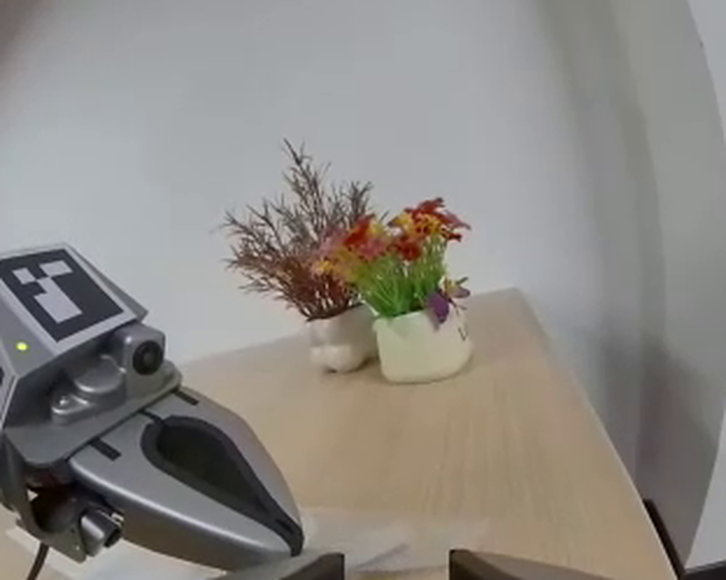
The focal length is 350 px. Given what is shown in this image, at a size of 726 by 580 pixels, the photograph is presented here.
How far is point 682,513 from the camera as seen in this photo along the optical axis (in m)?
0.50

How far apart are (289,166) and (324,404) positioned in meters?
0.60

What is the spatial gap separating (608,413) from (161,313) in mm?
1252

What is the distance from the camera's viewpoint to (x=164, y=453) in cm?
16.0

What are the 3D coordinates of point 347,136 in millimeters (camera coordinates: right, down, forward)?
(-35, -335, 771)

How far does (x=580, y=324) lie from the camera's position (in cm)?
68.7

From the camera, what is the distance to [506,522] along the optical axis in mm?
150

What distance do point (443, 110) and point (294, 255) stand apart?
0.48m

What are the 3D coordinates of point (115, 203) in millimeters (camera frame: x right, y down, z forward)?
(-743, -287, 987)

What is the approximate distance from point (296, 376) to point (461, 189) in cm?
49.4

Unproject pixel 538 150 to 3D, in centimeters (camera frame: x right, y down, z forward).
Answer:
(34.3, -29.5, 66.6)

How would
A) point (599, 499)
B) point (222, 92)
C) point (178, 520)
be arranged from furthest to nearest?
point (222, 92), point (599, 499), point (178, 520)

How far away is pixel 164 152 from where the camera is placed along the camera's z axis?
0.91 meters

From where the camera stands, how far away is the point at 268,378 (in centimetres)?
58.1

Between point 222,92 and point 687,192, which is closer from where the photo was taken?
point 687,192

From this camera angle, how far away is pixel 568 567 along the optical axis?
4.35 inches

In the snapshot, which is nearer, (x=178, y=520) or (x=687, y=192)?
(x=178, y=520)

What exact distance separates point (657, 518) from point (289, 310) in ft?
3.66

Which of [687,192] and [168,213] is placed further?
[168,213]

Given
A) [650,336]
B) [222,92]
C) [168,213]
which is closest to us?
[650,336]

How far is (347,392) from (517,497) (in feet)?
0.89

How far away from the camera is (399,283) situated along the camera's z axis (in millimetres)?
376

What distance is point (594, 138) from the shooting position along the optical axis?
0.63 meters
